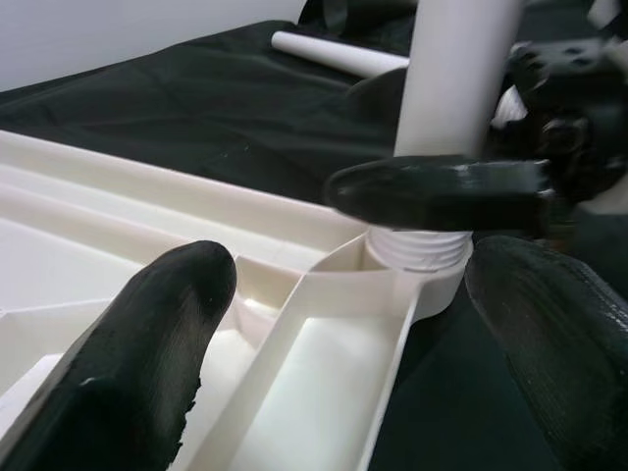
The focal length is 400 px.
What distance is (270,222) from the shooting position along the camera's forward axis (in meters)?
0.210

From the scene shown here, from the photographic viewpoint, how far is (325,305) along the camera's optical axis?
0.580 feet

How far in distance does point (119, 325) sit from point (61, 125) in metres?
0.364

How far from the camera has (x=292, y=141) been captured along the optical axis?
344mm

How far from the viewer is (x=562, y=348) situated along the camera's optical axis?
0.067 meters

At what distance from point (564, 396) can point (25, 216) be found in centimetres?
27.1

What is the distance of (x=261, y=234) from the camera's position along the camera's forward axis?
8.43 inches

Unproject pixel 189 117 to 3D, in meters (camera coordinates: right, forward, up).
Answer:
(-0.124, 0.373, 0.116)

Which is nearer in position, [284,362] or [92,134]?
[284,362]

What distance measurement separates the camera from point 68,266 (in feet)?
0.670

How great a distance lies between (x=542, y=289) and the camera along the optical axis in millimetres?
73

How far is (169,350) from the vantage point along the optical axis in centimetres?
6.7

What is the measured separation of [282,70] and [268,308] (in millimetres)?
403

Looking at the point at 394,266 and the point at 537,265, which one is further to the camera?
the point at 394,266

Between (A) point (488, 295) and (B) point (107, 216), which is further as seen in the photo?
(B) point (107, 216)

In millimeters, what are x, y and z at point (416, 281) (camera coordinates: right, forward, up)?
(43, 174, -19)

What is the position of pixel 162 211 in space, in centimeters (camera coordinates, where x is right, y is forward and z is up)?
(-9.1, 22.7, 1.6)

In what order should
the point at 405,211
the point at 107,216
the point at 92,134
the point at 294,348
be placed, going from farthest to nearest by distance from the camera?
the point at 92,134 > the point at 107,216 > the point at 294,348 > the point at 405,211

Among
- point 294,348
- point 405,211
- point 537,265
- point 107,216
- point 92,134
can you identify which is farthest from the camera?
point 92,134

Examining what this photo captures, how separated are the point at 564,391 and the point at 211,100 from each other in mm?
410

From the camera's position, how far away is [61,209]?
8.77 inches

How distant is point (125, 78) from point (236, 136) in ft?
0.602

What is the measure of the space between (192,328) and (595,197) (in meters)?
0.155
